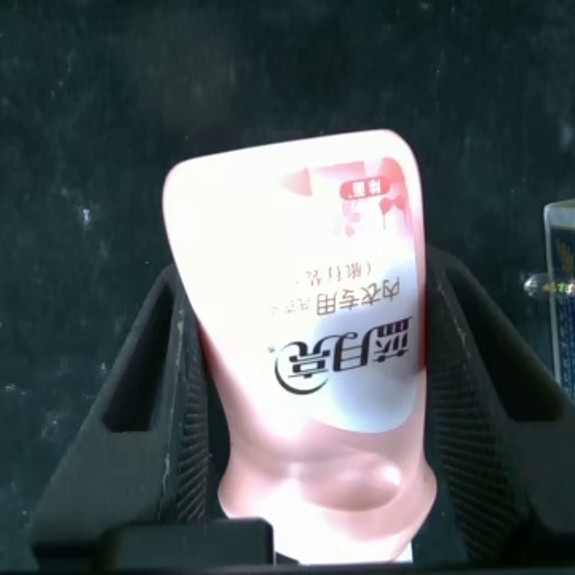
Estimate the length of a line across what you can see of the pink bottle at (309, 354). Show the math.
Physical size ≈ 4.4 cm
Endpoints: (210, 368), (424, 339)
Size in pixels = √((424 − 210)² + (368 − 339)²) = 216 px
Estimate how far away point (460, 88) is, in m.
0.122
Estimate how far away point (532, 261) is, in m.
0.132
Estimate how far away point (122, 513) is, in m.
0.065
